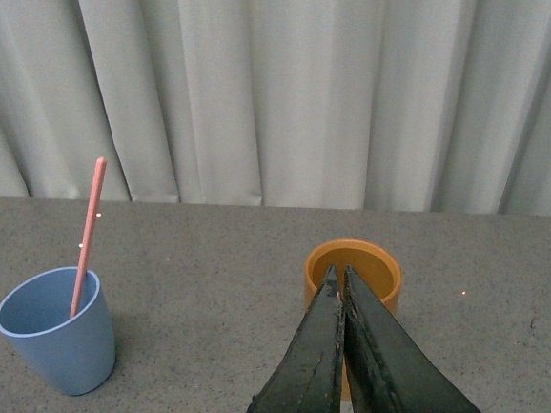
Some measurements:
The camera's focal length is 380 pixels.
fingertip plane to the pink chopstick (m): 0.15
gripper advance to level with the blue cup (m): 0.13
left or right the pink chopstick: left
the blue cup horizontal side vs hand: left
